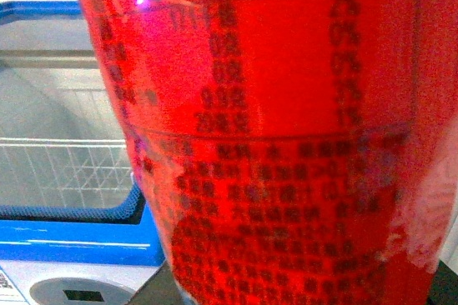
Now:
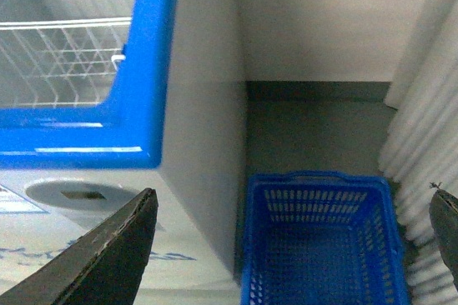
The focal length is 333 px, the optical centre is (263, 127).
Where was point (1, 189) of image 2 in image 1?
[7, 285]
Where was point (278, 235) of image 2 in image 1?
out of view
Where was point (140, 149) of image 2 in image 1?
[149, 246]
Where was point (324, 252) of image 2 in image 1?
out of view
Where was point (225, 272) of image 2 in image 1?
out of view
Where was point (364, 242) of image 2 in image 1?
out of view
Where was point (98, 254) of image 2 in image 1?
on the gripper
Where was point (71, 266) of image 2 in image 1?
on the gripper
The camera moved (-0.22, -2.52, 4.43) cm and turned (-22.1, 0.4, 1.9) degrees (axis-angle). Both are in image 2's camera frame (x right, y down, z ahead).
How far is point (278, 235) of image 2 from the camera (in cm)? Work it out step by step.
In image 1: out of view, so can't triangulate
Estimated depth ≈ 80.8 cm
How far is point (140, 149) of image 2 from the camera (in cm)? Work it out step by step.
In image 1: (149, 246)
Lens distortion: small
Without the rotation = (149, 246) rotated by (22.1, -0.4, -1.9) degrees = (155, 116)
Parallax in y = 116 - 149 = -33 px
Pixels from centre = 116 - 127 = -11 px
Depth = (focal length × move down - pixels from centre × move ahead) / parallax = (333 × (-2.52) - (-11) × 4.43) / (-33) = (-839.16 - (-48.73)) / (-33) = -790.43 / (-33) = 24.0 cm
